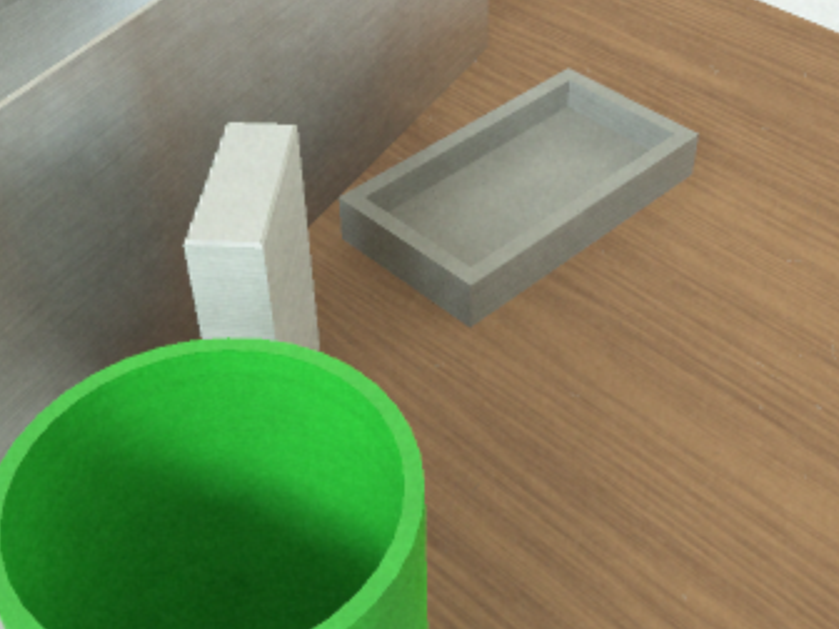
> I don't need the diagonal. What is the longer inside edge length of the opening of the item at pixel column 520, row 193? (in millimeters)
96 millimetres
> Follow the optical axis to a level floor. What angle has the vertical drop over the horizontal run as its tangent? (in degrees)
43 degrees
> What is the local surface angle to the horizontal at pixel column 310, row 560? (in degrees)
90 degrees
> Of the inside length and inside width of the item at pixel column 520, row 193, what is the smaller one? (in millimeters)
46 millimetres
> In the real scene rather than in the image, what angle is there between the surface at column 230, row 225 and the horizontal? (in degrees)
0 degrees
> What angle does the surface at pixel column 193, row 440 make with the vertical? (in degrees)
0 degrees
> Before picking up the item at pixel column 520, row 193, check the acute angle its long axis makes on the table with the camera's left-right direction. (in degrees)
43 degrees
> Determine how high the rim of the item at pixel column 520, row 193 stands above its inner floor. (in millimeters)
11 millimetres
